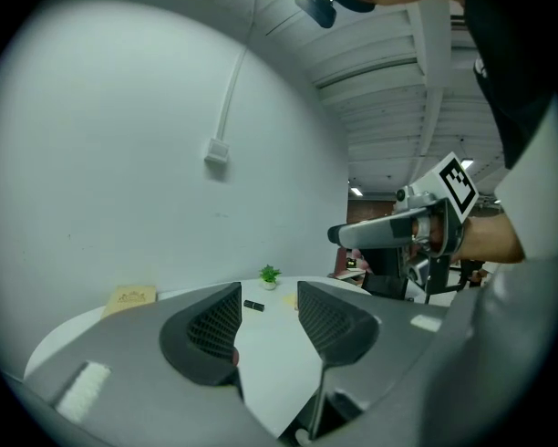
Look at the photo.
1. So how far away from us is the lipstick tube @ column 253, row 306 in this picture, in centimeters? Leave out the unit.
44.2
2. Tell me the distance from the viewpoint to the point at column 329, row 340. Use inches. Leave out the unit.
2.6
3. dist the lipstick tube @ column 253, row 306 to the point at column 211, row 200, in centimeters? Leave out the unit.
44.4
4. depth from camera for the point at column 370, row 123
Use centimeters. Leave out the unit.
156.9
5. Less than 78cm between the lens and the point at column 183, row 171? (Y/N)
Y
